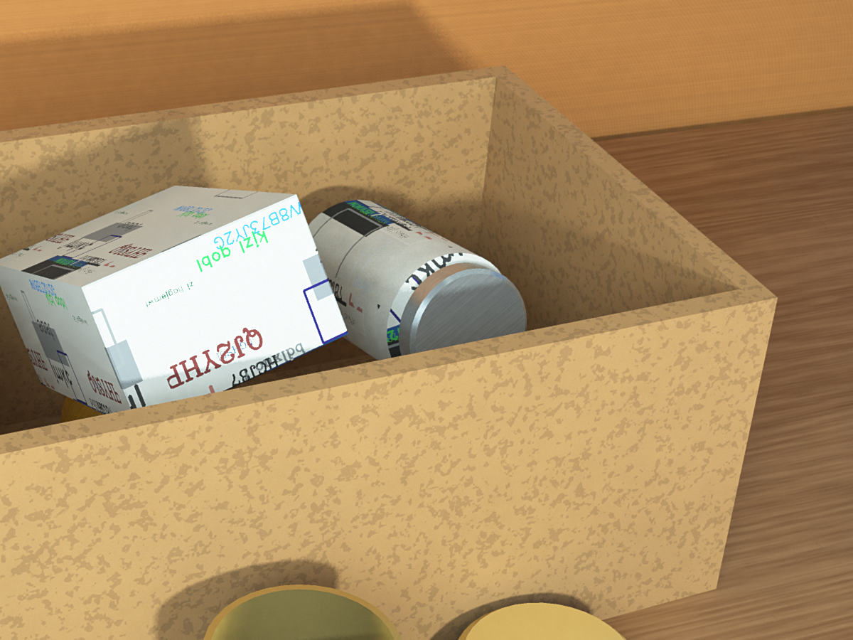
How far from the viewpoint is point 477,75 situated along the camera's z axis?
1053 mm

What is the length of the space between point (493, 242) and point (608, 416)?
24.6cm

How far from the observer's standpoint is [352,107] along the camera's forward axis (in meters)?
1.021

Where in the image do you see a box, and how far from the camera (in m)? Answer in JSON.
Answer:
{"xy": [172, 297], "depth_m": 0.796}

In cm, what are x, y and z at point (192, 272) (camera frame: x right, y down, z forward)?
(-9.7, -2.0, 79.9)

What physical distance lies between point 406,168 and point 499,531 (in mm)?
262

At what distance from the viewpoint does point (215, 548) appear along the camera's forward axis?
0.798m

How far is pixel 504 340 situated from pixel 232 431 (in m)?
0.128

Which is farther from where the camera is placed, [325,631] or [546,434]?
[546,434]

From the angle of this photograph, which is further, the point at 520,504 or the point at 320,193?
the point at 320,193

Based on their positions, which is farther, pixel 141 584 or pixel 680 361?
pixel 680 361

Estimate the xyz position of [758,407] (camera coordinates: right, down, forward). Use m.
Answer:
(0.190, 0.050, 1.107)

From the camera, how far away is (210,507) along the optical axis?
30.90 inches

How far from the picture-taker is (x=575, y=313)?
102.0 centimetres

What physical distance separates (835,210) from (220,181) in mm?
501

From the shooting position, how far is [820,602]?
962 mm

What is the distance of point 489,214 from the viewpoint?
1.089 m

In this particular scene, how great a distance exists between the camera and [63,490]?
0.747 m
